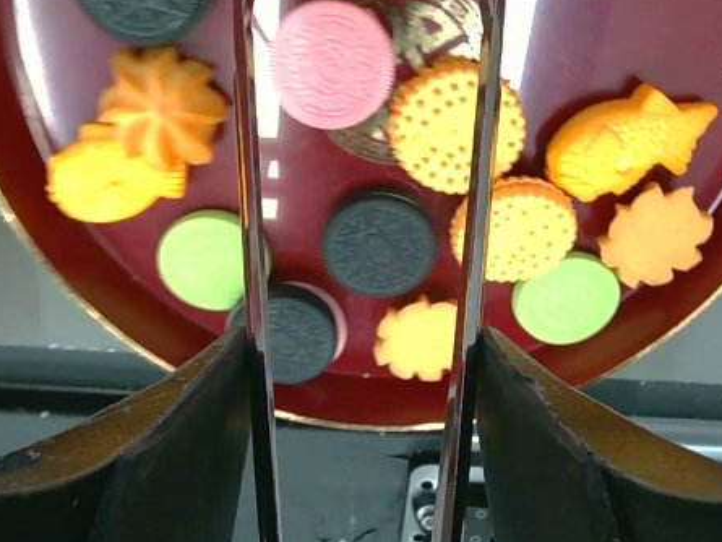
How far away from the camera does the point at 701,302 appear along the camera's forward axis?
0.25 m

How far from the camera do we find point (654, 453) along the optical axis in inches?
3.11

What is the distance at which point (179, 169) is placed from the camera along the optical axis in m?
0.23

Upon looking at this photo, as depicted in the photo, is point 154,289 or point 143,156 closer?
point 143,156

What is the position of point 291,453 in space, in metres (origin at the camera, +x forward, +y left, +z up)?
(0.327, 0.035, -0.093)

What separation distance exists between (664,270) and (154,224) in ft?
0.68

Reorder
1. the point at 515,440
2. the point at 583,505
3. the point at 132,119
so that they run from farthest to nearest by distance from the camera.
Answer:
1. the point at 132,119
2. the point at 515,440
3. the point at 583,505

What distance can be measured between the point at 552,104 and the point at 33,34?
18.8cm

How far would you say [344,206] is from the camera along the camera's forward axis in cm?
24.4

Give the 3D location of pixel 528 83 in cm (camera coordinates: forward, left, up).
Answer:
(23.0, -6.1, 6.9)

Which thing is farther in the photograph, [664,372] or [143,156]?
[664,372]

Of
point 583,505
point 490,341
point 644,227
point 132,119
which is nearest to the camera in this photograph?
point 583,505

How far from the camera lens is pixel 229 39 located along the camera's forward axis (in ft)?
0.73

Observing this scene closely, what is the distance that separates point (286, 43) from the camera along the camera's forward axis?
8.57 inches

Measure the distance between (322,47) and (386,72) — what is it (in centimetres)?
2.4

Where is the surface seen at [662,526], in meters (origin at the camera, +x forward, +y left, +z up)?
(0.053, -0.025, -0.021)

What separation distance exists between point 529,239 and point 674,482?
0.601ft

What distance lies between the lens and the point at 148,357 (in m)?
0.26

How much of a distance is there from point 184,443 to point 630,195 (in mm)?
209

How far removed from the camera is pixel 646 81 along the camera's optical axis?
0.23 m

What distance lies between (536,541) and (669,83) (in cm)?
19.6

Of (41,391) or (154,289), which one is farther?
(41,391)

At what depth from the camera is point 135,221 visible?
0.845 feet
